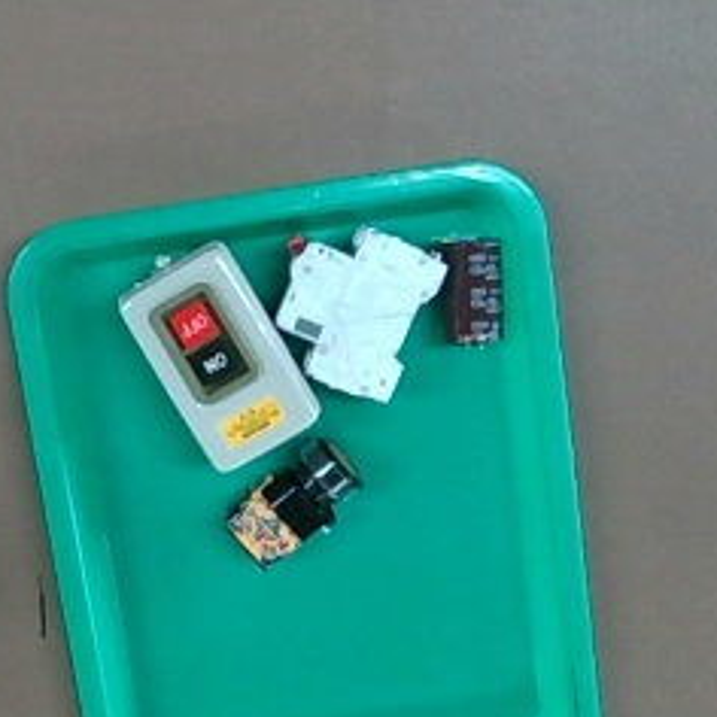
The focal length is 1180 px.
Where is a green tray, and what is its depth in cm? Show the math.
Pixel: (341, 685)
Edges: (54, 546), (571, 468)
Apparent size = sqrt((571 - 54)**2 + (546 - 468)**2) = 523 px
Real size ~ 26.1 cm
Distance = focal length * real size / apparent size = 1180 * 26.1 / 523 = 58.9 cm
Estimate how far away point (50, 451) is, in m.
0.58
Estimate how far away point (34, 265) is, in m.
0.56
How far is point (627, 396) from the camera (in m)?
0.60
